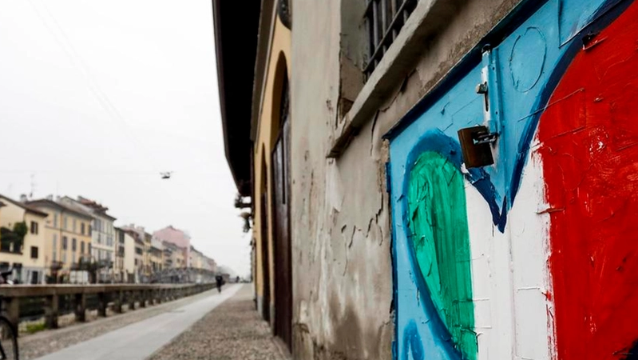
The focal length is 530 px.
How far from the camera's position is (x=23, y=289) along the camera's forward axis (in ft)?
29.0

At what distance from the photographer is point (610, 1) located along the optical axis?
972 millimetres

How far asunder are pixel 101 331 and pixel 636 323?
10771 mm

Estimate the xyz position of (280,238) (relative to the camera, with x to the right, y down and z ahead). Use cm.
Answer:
(-52, 79, 709)

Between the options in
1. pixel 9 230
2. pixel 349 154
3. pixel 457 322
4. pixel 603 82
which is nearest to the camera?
pixel 603 82

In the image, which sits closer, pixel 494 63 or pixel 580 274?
pixel 580 274

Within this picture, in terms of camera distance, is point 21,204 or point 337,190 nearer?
point 337,190

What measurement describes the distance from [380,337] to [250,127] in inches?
497

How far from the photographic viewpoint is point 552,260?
111cm

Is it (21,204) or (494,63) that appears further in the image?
(21,204)

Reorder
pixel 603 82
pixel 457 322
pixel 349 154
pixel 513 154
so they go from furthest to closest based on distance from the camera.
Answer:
1. pixel 349 154
2. pixel 457 322
3. pixel 513 154
4. pixel 603 82

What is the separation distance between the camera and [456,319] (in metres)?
1.54

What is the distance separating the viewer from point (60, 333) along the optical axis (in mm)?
9861

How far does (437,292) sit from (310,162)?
2609 millimetres

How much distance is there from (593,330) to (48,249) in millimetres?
66306

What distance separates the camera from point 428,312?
172 centimetres

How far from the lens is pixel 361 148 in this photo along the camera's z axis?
259 centimetres

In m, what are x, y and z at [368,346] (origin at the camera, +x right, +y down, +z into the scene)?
(0.22, 0.76, 2.43)

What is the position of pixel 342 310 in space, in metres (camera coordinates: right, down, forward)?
(0.13, 0.73, 2.95)

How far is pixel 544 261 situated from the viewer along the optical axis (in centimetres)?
113

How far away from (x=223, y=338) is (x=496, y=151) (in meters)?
8.19

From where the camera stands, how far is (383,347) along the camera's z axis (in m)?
2.19

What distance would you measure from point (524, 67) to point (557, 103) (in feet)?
0.48
